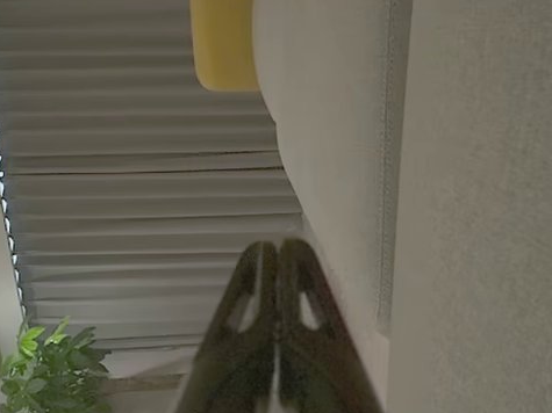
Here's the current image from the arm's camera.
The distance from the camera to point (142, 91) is 3.70 m.
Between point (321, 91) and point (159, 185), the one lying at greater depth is point (159, 185).
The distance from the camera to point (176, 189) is 3.95 m.
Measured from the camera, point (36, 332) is 3.61 m away.
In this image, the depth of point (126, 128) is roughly 3.78 m.
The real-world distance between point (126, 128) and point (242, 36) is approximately 1.31 m.
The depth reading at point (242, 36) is 2.81 m.
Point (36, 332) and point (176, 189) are 1.28 m apart.
